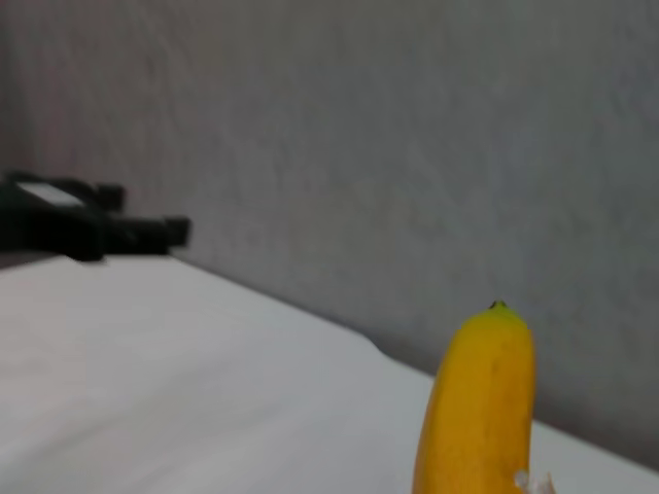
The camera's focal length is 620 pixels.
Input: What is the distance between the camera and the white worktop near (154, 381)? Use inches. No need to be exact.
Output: 23 in
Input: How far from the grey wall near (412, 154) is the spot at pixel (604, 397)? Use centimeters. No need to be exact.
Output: 28 cm
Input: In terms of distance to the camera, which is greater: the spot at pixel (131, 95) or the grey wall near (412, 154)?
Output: The spot at pixel (131, 95)
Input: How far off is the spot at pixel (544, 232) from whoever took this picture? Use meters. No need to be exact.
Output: 0.55 m
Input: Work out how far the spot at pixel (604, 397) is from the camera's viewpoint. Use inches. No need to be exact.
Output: 21 in
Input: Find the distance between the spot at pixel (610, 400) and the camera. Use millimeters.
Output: 534 mm
